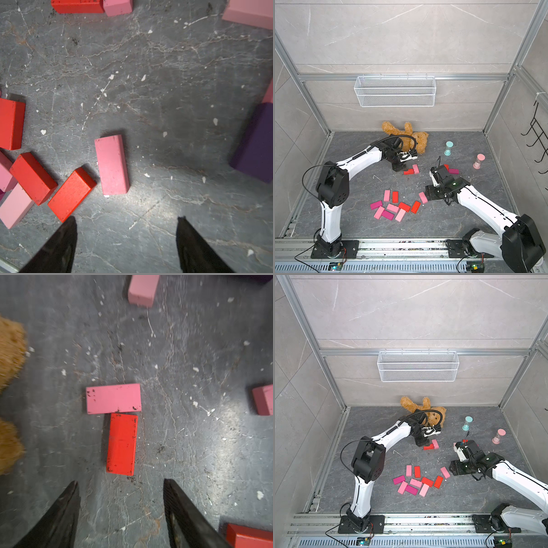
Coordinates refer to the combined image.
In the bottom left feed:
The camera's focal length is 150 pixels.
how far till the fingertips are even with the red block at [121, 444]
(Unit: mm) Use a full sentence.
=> The remaining forward travel before the fingers are even with the red block at [121, 444] is 65 mm.
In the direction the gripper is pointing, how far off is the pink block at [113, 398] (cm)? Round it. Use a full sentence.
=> Projected onto the approach axis, the distance from the fingertips to the pink block at [113, 398] comes to 9 cm.
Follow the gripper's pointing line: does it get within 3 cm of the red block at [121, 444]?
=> yes
